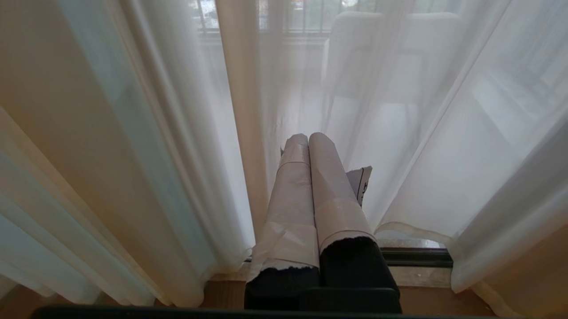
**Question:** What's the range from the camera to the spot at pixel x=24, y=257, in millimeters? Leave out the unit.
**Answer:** 933

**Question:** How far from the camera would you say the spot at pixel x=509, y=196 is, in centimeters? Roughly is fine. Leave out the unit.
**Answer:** 73

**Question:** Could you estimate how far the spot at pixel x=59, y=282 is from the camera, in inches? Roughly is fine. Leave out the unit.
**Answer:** 41

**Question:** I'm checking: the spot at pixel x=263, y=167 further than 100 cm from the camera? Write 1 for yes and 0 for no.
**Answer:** 0

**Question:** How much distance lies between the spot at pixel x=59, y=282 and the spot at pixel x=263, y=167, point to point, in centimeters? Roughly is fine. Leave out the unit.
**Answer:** 91

